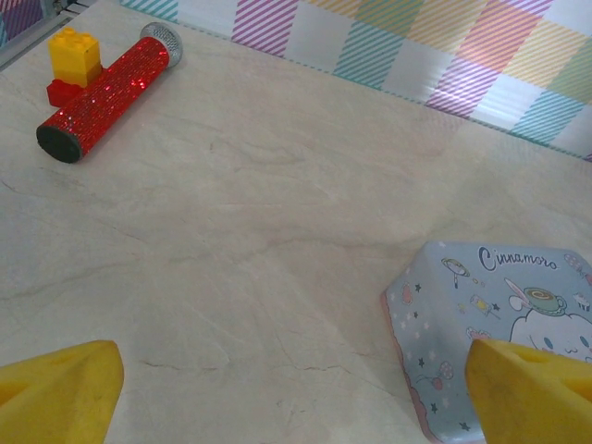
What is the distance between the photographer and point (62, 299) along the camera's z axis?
0.243m

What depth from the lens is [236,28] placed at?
567 millimetres

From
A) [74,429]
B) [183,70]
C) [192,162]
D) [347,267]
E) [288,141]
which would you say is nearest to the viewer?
[74,429]

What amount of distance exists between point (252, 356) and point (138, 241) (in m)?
0.127

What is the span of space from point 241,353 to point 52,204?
0.628 ft

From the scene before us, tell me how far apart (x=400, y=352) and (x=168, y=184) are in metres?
0.249

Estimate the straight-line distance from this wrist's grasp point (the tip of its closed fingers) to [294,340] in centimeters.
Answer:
18.7

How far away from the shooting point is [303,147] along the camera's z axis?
17.02 inches

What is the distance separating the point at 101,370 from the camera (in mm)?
84

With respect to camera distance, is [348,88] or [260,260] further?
[348,88]

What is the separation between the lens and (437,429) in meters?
0.245

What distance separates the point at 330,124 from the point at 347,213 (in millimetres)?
158

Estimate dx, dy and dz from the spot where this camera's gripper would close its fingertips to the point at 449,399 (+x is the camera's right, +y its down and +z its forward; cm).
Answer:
(10.3, 8.0, 14.2)

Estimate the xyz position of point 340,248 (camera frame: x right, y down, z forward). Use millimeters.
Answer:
(47, 24, 345)

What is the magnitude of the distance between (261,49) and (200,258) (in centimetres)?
43.0

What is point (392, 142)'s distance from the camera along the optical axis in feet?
1.639

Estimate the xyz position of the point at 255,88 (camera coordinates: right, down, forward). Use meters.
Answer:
(-0.047, -0.181, 0.487)

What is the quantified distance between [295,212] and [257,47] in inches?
14.23

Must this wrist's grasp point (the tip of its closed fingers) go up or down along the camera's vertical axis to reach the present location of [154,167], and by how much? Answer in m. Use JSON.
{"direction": "up", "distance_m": 0.088}

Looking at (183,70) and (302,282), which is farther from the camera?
(183,70)

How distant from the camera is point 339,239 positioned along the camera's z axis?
35.3 centimetres

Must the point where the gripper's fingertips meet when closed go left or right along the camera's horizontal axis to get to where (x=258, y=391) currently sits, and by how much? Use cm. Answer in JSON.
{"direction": "left", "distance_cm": 2.2}

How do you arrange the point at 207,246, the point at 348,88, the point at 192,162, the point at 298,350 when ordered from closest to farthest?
the point at 298,350 < the point at 207,246 < the point at 192,162 < the point at 348,88

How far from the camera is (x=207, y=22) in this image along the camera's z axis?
0.563 meters

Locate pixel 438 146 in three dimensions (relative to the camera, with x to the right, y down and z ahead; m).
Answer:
(0.217, -0.112, 0.530)

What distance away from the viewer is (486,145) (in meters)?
0.579
